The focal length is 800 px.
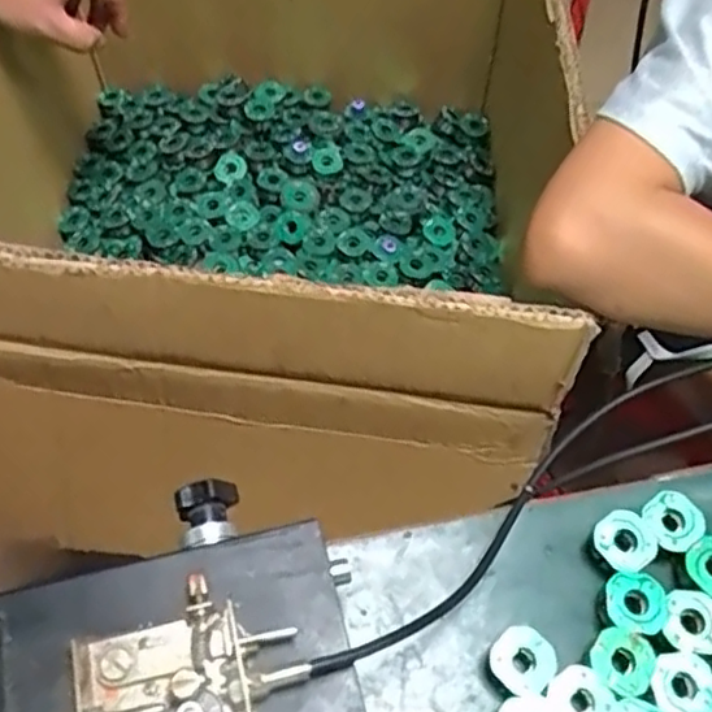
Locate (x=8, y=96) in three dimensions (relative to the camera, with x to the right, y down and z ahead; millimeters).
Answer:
(-292, -218, 667)

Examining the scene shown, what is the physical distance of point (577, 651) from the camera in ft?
1.388

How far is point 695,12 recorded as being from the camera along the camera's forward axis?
491 mm

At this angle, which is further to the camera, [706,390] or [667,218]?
[706,390]

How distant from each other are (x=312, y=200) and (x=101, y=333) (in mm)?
332

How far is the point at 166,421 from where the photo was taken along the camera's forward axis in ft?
1.832

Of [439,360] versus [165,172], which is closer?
[439,360]

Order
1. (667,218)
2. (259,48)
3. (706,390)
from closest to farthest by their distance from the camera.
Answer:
(667,218) < (706,390) < (259,48)

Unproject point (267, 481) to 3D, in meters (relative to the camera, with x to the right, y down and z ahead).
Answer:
(-0.065, 0.091, 0.583)

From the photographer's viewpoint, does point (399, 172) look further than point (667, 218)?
Yes

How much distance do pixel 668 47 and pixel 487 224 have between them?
0.327m

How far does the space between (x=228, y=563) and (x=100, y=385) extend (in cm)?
22.3

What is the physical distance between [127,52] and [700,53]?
23.84 inches

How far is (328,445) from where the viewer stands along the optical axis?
22.28 inches

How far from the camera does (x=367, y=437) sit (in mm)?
560

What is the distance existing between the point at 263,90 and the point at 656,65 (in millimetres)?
456

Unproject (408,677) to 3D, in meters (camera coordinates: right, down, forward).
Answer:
(0.027, 0.163, 0.410)

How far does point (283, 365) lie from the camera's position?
1.693 ft

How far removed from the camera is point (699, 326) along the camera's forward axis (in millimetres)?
469

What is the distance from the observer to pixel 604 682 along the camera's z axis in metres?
0.394

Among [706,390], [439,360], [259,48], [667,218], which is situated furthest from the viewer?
[259,48]

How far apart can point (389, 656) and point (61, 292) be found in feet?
0.923

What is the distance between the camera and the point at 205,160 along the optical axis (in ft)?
2.660
